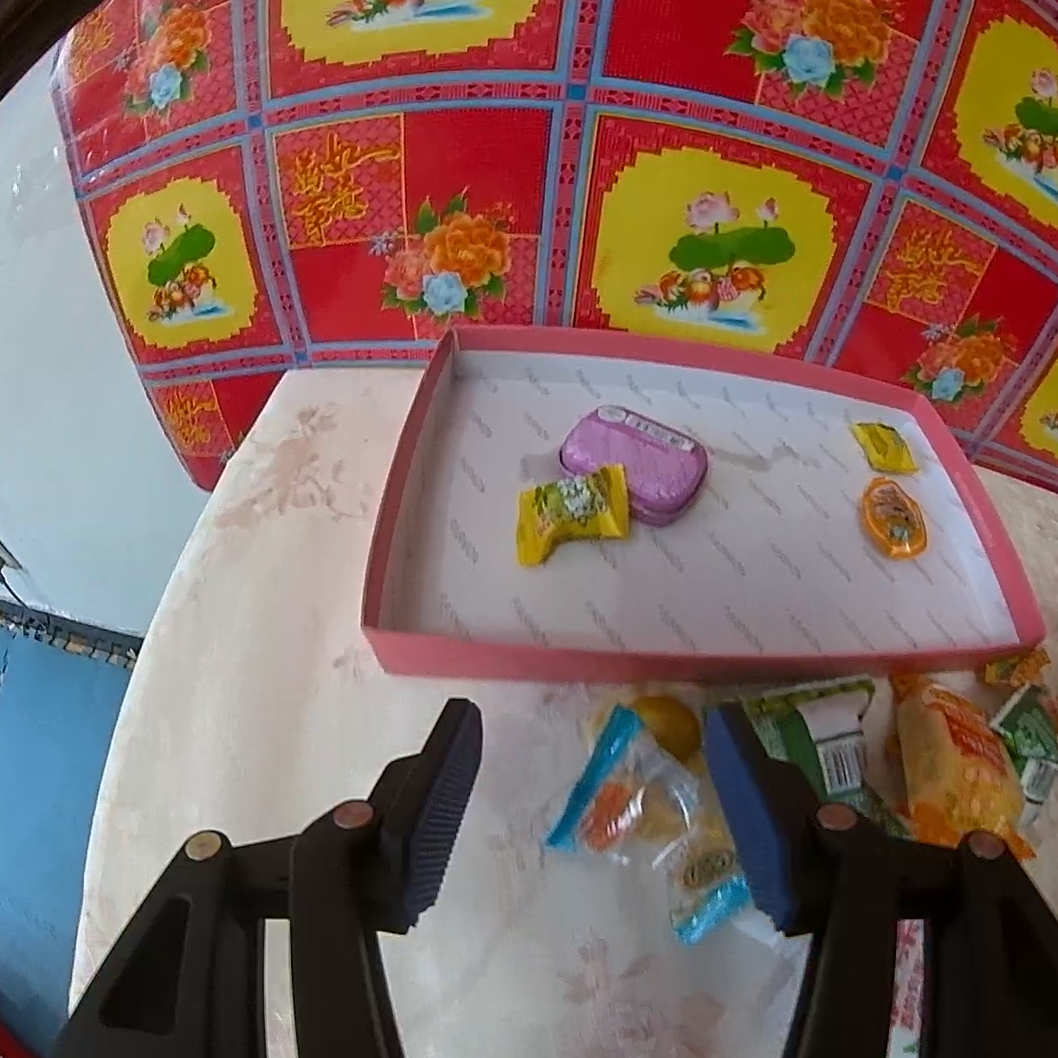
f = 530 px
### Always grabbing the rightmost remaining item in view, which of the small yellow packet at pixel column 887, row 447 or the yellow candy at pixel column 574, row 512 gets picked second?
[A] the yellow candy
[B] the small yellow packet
A

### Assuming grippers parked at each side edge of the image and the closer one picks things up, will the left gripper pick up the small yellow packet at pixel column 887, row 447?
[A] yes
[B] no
B

